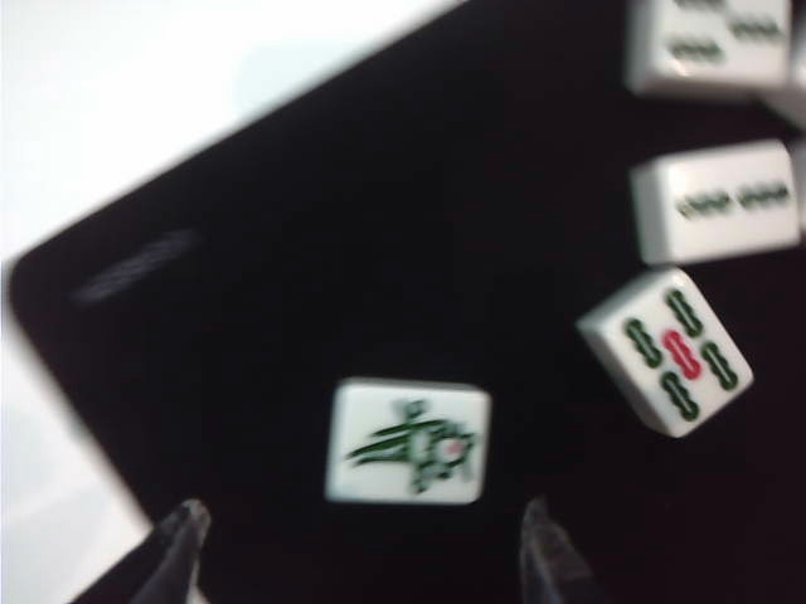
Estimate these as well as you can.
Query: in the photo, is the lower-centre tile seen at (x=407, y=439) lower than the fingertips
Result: No
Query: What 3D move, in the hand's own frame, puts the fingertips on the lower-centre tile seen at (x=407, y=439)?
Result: Right 7 mm, down 37 mm, forward 62 mm
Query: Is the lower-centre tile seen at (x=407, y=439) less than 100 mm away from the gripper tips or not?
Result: Yes
